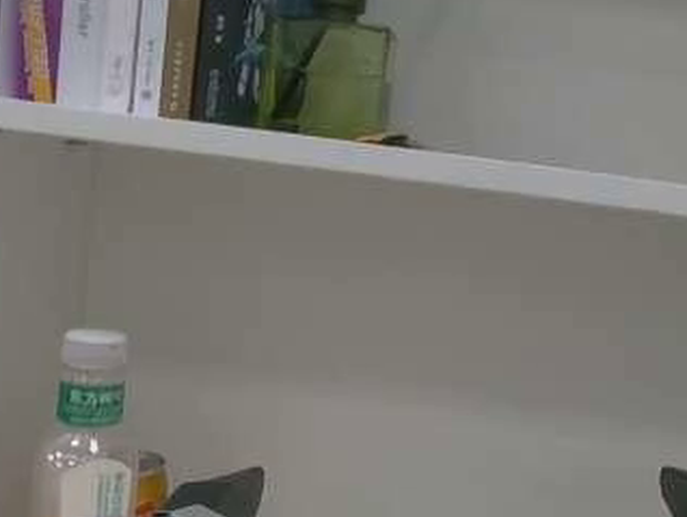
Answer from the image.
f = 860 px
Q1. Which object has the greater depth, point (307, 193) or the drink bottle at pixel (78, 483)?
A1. point (307, 193)

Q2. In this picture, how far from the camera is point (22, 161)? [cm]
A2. 64.8 centimetres

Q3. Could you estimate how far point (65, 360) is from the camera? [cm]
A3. 56.2 centimetres

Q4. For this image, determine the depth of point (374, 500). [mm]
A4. 770 millimetres

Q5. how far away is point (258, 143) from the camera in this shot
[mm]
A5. 515 millimetres

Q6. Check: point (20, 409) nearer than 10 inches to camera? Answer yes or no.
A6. no

